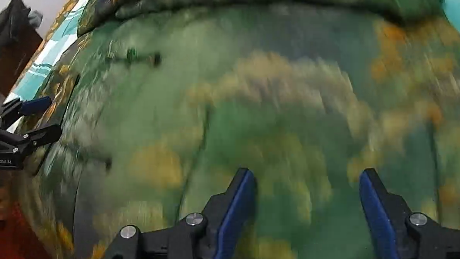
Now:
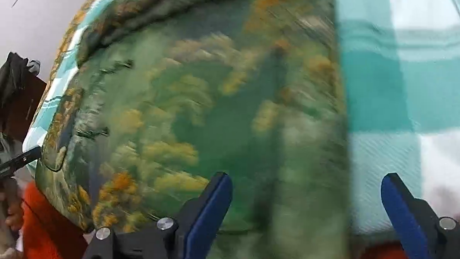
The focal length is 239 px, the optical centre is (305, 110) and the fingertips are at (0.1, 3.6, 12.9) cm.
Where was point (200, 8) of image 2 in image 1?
[285, 8]
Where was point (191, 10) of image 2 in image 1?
[268, 6]
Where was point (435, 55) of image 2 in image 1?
out of view
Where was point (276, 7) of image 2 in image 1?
[404, 47]
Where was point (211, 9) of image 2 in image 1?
[304, 15]
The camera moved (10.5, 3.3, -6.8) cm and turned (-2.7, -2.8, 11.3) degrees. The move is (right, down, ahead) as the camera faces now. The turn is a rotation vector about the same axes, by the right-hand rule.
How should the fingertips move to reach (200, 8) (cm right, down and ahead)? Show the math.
In image 1: (285, 8)
Lens distortion: too large to triangulate
Estimated depth ≈ 25.9 cm
Right of the camera ≈ -13.2 cm
Down from the camera ≈ -12.7 cm
Offset = (right, down, depth) - fingertips = (-13.2, -12.7, 25.9) - (0.1, 3.6, 12.9) = (-13.3, -16.3, 13.0) cm
Between the fingers? no
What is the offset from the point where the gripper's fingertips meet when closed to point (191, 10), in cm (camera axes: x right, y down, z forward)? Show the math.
In image 1: (268, 6)
Lens distortion: too large to triangulate
Estimated depth ≈ 26.5 cm
Right of the camera ≈ -14.9 cm
Down from the camera ≈ -13.0 cm
Offset = (right, down, depth) - fingertips = (-14.9, -13.0, 26.5) - (0.1, 3.6, 12.9) = (-15.0, -16.6, 13.6) cm
Between the fingers? no
